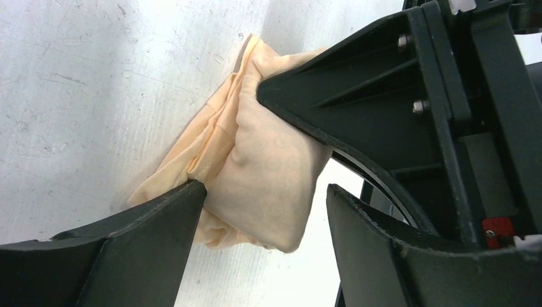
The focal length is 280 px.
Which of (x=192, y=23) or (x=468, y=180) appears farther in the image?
(x=192, y=23)

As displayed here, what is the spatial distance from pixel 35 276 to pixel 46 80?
0.080 metres

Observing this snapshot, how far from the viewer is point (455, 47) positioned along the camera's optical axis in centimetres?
10.1

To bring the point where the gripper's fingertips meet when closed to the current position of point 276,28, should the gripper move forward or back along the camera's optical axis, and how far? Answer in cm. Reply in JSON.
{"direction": "forward", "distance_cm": 2.9}

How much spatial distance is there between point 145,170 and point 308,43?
14.5 cm

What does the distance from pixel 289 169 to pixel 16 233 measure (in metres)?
0.109

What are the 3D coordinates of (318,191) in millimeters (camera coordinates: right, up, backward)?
(44, -30, -245)

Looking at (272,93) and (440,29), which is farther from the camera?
(272,93)

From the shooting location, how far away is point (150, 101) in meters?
0.129

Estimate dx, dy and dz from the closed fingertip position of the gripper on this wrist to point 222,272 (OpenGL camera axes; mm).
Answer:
(-25, -58, -28)

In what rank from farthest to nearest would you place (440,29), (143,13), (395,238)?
(143,13) > (440,29) > (395,238)

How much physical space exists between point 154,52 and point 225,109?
0.043 m

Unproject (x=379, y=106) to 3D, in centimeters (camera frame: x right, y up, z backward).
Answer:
(4.5, 2.1, -11.4)

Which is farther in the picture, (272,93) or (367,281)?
(272,93)

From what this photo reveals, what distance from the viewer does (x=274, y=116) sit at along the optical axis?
13.9cm

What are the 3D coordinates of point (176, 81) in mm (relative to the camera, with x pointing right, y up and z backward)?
(-46, 37, -136)

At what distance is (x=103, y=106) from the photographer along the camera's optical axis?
11.5 cm

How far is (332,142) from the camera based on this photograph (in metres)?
0.119

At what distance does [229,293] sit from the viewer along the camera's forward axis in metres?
0.185

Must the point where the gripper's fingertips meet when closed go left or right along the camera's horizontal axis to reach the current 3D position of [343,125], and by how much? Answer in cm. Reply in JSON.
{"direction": "right", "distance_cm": 3.7}

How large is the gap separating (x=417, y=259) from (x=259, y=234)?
0.087m

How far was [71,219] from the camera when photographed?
0.371 feet

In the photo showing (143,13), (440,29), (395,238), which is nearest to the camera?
(395,238)

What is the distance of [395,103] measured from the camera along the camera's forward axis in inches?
4.37

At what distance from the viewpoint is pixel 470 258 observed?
1.64 inches

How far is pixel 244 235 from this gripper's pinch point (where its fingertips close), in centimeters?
3.0
